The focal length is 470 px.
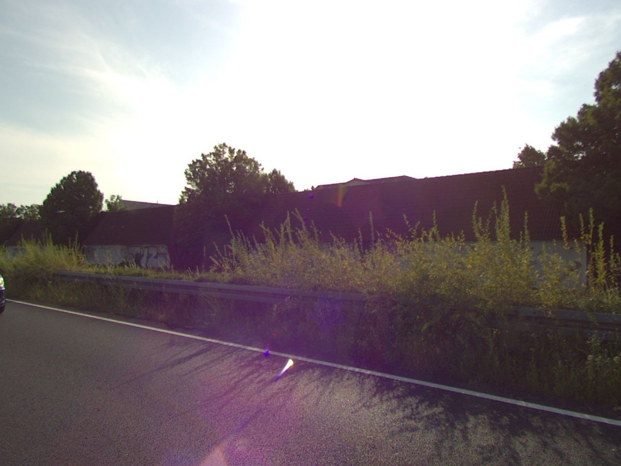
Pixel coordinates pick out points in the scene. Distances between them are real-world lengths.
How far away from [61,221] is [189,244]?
2741 cm

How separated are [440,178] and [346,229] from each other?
685 centimetres

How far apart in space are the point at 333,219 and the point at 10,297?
22.6m

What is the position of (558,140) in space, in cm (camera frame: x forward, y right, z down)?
(2286, 1184, -431)

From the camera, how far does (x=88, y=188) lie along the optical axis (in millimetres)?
58371

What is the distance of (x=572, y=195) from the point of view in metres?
20.3

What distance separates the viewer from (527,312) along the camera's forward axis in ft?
19.2

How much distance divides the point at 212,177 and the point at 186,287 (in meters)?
29.1

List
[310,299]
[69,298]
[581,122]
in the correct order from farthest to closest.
[581,122]
[69,298]
[310,299]

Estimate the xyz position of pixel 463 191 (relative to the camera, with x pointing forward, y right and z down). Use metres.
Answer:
(28.42, 9.16, -2.44)

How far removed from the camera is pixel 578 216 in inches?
803

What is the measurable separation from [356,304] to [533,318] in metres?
2.60

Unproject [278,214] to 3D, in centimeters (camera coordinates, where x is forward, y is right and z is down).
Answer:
(3767, -264, -144)

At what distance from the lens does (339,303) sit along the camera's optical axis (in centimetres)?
755

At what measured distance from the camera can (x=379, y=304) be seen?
6.79 metres

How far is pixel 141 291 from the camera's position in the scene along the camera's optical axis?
11.9m

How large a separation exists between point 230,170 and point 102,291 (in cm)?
2562

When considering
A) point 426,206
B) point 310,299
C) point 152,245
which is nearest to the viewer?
point 310,299

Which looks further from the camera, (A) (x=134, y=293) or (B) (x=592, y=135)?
(B) (x=592, y=135)

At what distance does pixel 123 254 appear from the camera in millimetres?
50804

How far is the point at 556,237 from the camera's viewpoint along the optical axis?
23.0 metres

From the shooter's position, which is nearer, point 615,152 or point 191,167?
point 615,152

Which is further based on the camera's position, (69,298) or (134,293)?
(69,298)
